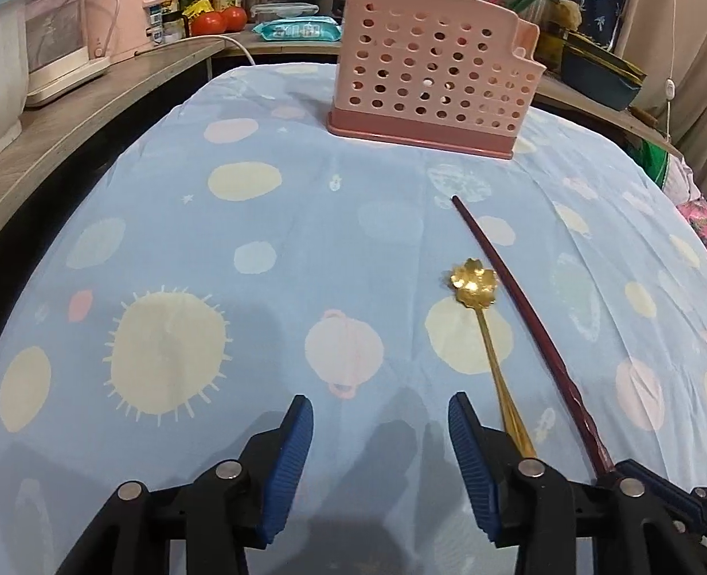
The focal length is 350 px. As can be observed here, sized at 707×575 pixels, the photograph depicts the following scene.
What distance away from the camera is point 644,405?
0.140 meters

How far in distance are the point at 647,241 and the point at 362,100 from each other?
0.972 ft

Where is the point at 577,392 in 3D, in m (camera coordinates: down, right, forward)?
(0.052, 0.112, 0.145)

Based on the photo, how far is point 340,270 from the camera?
0.183 meters

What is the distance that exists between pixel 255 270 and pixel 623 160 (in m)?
0.567

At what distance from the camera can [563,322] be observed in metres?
0.174

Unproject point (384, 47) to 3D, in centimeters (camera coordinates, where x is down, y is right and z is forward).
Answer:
(-18.9, 2.0, 23.0)

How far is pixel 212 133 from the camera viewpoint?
0.890ft

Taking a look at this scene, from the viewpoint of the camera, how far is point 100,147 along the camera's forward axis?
26.6 centimetres

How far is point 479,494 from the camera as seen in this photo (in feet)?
0.242

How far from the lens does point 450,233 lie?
212 mm

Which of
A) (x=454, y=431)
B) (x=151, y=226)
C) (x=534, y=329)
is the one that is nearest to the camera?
(x=454, y=431)

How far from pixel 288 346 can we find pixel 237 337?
2.3 cm

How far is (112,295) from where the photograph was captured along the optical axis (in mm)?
156

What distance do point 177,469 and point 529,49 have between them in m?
0.417

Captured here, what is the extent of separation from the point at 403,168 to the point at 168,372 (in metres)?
0.212

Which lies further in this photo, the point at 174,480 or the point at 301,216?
the point at 301,216

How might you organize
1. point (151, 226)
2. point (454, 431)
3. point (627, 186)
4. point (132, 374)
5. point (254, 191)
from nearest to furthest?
point (454, 431) < point (132, 374) < point (151, 226) < point (254, 191) < point (627, 186)

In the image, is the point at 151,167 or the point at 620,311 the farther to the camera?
the point at 151,167

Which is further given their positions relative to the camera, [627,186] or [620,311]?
[627,186]

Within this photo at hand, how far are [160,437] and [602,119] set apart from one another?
905 millimetres

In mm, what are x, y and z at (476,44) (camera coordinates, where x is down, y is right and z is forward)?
(-198, 94, 222)

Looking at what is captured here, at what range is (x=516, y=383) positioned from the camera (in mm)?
148
